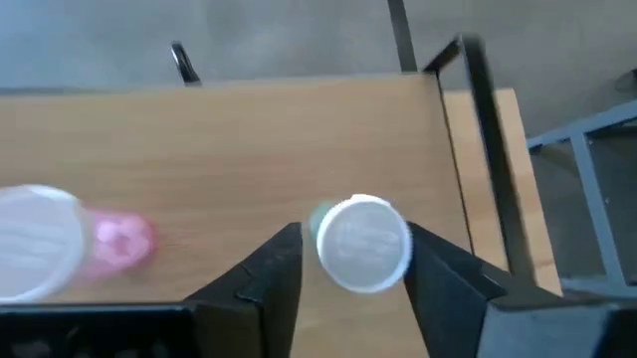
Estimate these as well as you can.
the pale green bottle at [360, 242] - width: 3 centimetres
distance camera to the pink bottle at [50, 248]: 8 centimetres
the light-wood shelf at [249, 139] camera depth: 16 centimetres
viewer distance to the pale green bottle at [360, 242]: 9 centimetres
